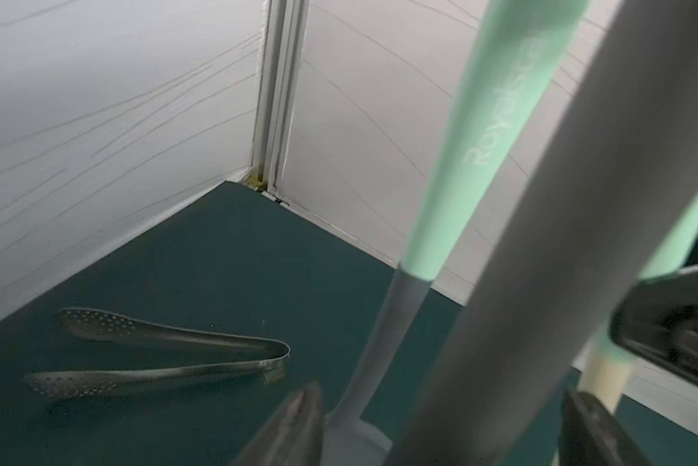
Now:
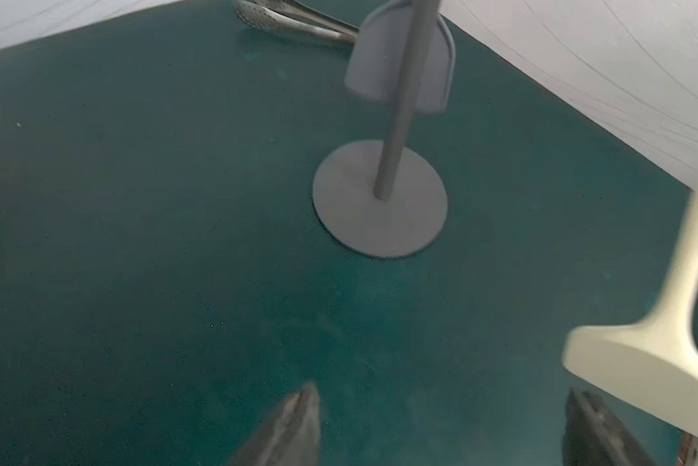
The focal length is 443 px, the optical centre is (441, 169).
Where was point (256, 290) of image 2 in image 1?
out of view
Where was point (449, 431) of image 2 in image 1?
out of view
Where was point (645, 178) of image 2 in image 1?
[673, 450]
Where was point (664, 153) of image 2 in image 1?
[671, 390]
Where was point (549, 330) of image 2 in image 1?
out of view
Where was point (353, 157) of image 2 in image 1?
out of view
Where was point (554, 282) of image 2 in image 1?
out of view
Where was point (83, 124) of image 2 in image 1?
out of view
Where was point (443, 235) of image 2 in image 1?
out of view
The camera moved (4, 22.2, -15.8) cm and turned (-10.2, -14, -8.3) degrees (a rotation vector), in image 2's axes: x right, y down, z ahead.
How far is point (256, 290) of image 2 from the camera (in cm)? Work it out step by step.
In image 1: out of view, so can't triangulate
Depth by eye ≈ 36.2 cm
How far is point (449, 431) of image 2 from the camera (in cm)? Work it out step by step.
In image 1: out of view, so can't triangulate
Depth by eye ≈ 33.6 cm
